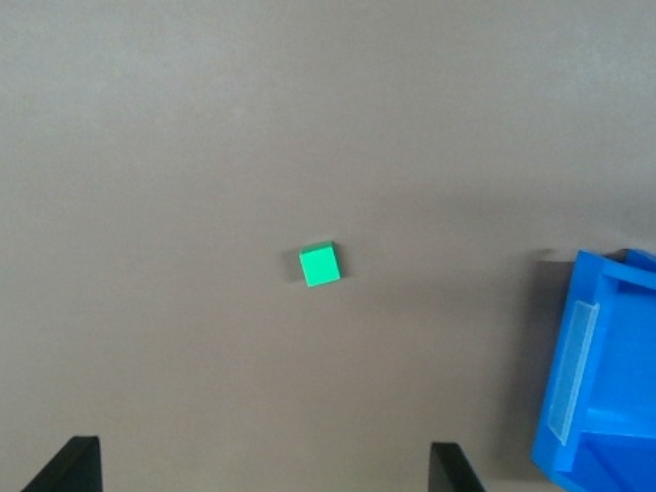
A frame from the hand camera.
Operator: how far away is the green cube located at (321, 265) from the camera in this shot
Robot: About 0.583 meters
Operator: Depth reading at the empty blue bin located at (567, 377)?
Robot: About 0.596 meters
Operator: Range to point (564, 75)?
Robot: About 0.568 meters
Operator: Checking: how far is point (179, 223) from my camera right now?
Robot: About 0.594 meters
Operator: Between the green cube located at (321, 265) and the empty blue bin located at (567, 377), what's the distance?
Robot: About 0.287 meters
Operator: Please report the distance between the lens and point (453, 138).
Robot: About 0.579 meters
